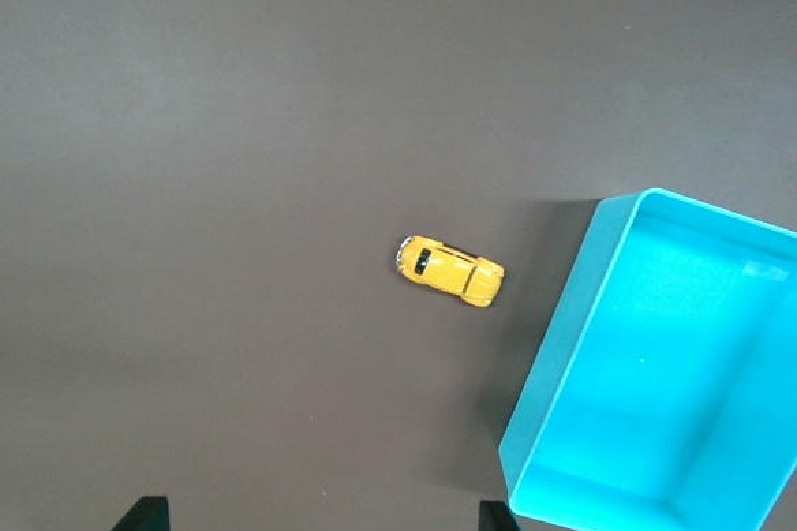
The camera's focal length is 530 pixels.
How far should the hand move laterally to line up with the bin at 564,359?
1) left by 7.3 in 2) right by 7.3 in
2
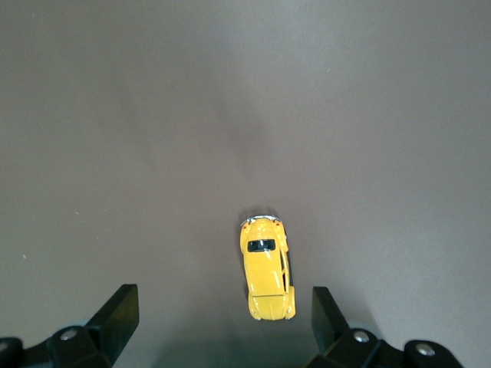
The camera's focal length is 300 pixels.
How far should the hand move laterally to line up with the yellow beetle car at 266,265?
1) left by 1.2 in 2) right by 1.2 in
2
